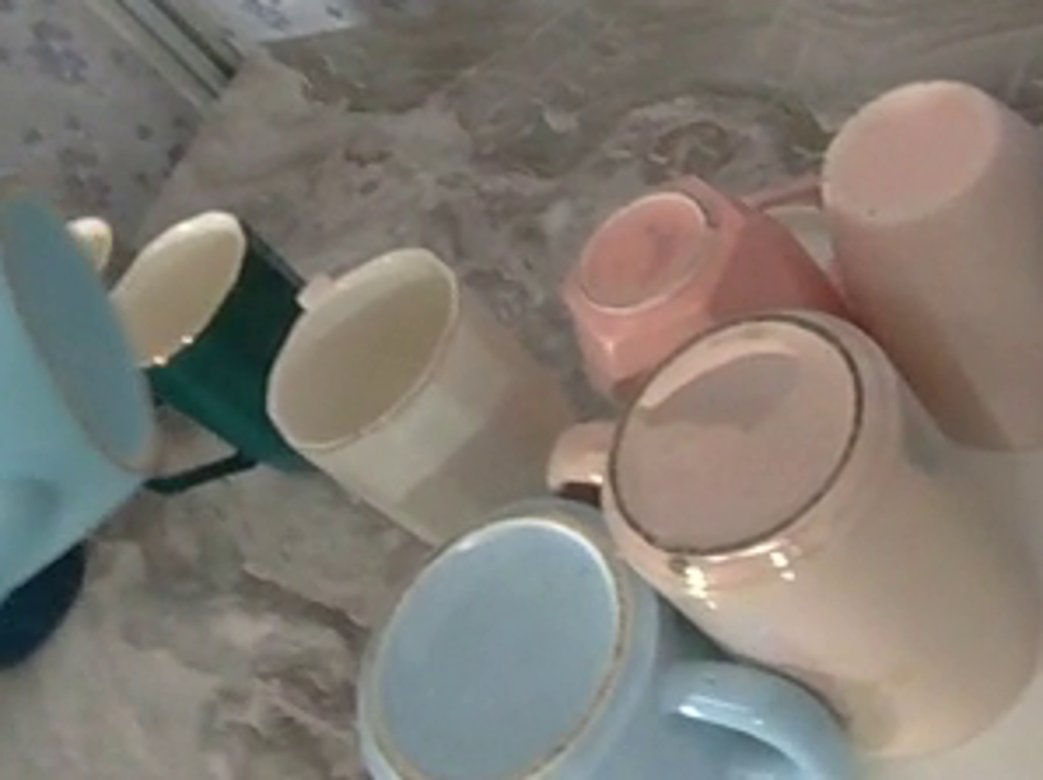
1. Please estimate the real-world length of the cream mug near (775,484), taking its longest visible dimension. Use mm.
136 millimetres
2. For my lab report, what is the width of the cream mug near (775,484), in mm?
76 millimetres
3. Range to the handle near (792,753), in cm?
36.4 centimetres
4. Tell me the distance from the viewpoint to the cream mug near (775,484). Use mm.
335 millimetres
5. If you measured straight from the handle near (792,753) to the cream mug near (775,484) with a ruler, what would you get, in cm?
8.2 centimetres
